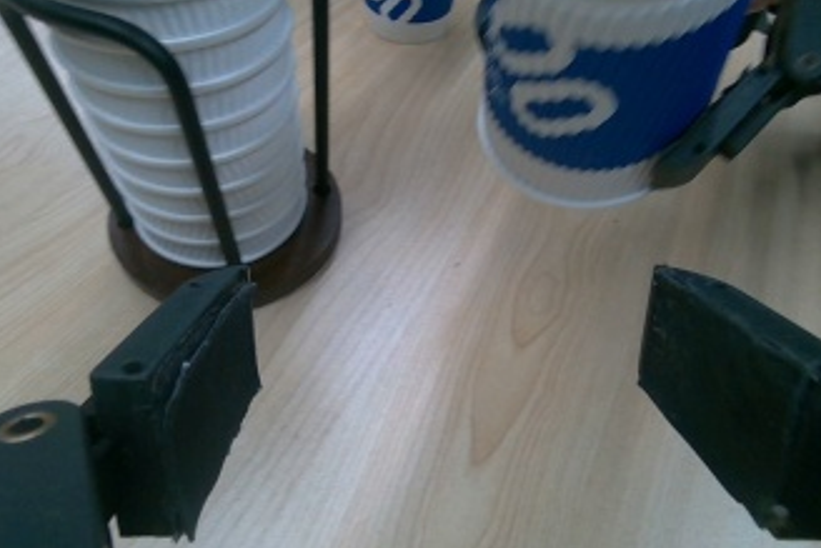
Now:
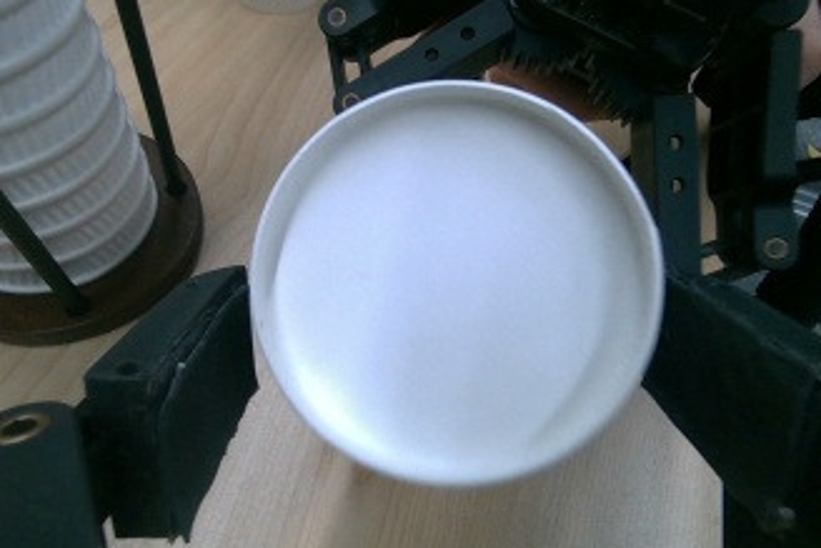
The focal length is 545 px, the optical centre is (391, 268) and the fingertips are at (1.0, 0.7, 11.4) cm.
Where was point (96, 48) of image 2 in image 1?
[292, 66]
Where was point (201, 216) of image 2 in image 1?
[340, 216]
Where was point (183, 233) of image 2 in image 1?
[327, 228]
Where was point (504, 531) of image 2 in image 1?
[609, 527]
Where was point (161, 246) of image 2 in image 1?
[308, 237]
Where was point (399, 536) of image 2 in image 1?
[512, 515]
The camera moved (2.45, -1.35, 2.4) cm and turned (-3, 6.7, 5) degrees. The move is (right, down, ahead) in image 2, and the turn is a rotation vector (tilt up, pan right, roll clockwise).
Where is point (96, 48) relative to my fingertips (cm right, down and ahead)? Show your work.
Match in image 1: (292, 66)
Lens distortion: small
Without the rotation = (292, 66) rotated by (3, -6.7, -5) degrees = (202, 39)
Disparity in x = 202 - 96 = 106 px
Pixels from centre = 202 - 391 = -189 px
Depth = (focal length × move right - pixels from centre × move ahead) / disparity = (545 × 2.45 - (-189) × 2.4) / 106 = (1335.25 - (-453.6)) / 106 = 1788.85 / 106 = 16.9 cm
Right of the camera = (x - centre x) × depth / focal length = (96 - 391) × 16.9 / 545 = -9.1 cm
Down from the camera = (y - centre y) × depth / focal length = (48 - 268) × 16.9 / 545 = -6.8 cm
From the fingertips = (right, down, depth) - fingertips = (-9.1, -6.8, 16.9) - (1.0, 0.7, 11.4) = (-10.1, -7.5, 5.5) cm
Between the fingers? no
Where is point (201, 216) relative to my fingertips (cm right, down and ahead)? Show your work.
Match in image 1: (340, 216)
Lens distortion: small
Without the rotation = (340, 216) rotated by (3, -6.7, -5) degrees = (268, 193)
Disparity in x = 268 - 201 = 67 px
Pixels from centre = 268 - 391 = -123 px
Depth = (focal length × move right - pixels from centre × move ahead) / disparity = (545 × 2.45 - (-123) × 2.4) / 67 = (1335.25 - (-295.2)) / 67 = 1630.45 / 67 = 24.3 cm
Right of the camera = (x - centre x) × depth / focal length = (201 - 391) × 24.3 / 545 = -8.5 cm
Down from the camera = (y - centre y) × depth / focal length = (216 - 268) × 24.3 / 545 = -2.3 cm
From the fingertips = (right, down, depth) - fingertips = (-8.5, -2.3, 24.3) - (1.0, 0.7, 11.4) = (-9.5, -3.0, 12.9) cm
Between the fingers? no
